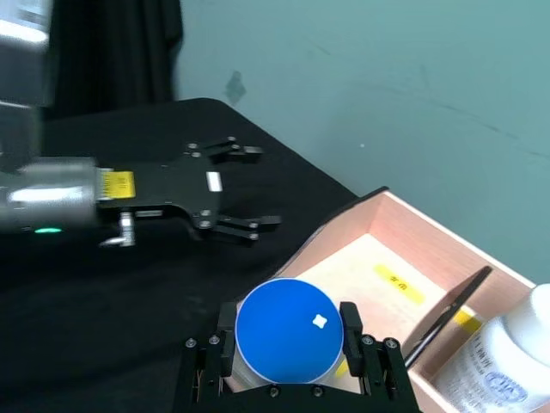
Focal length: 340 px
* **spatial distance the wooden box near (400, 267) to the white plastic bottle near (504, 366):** 0.15 m
